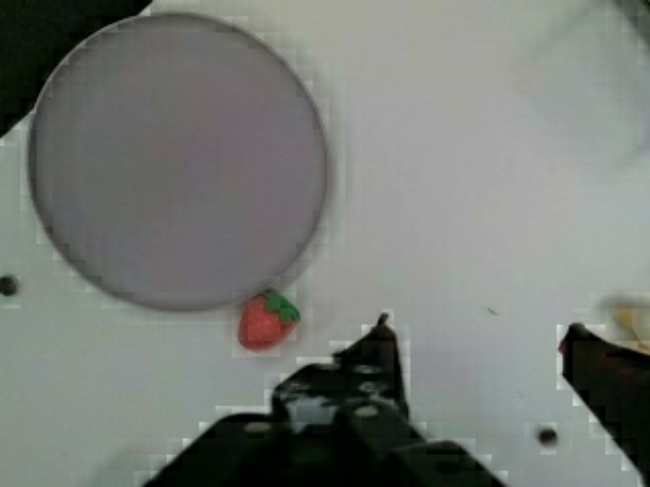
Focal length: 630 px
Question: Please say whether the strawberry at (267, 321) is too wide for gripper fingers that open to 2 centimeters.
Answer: yes

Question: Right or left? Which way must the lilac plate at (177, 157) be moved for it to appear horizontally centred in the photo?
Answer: right

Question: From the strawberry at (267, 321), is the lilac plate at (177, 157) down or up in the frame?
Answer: up

